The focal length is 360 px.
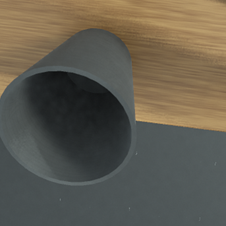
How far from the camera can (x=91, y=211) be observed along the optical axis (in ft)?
4.31

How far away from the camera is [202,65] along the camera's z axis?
303 mm

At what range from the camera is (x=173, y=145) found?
111.8cm

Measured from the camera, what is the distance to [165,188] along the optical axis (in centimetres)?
121.2

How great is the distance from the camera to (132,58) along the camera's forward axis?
309mm

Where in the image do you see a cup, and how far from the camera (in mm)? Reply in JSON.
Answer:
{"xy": [73, 111], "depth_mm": 300}

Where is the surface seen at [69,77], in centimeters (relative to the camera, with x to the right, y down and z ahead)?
(-3.8, -3.1, 32.2)

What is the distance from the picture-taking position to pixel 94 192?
126.3 centimetres

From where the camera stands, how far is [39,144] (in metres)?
0.26

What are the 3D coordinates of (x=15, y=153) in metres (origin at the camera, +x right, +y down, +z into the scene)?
(-0.063, 0.026, 0.238)

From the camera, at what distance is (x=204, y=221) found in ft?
4.15
